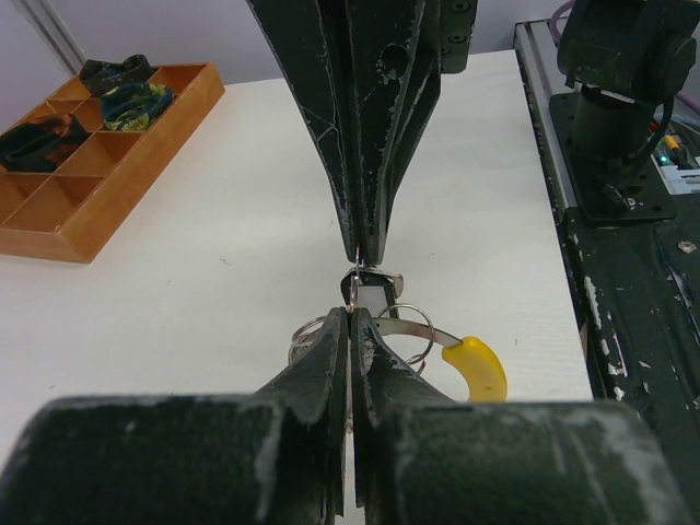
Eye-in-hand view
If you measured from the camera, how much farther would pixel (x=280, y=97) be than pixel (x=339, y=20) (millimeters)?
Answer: Estimated 500 mm.
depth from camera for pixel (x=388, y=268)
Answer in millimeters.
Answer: Its depth is about 375 mm.
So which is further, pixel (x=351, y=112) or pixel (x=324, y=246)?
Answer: Pixel (x=324, y=246), I'd say.
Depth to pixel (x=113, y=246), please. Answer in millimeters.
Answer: Maybe 466 mm.
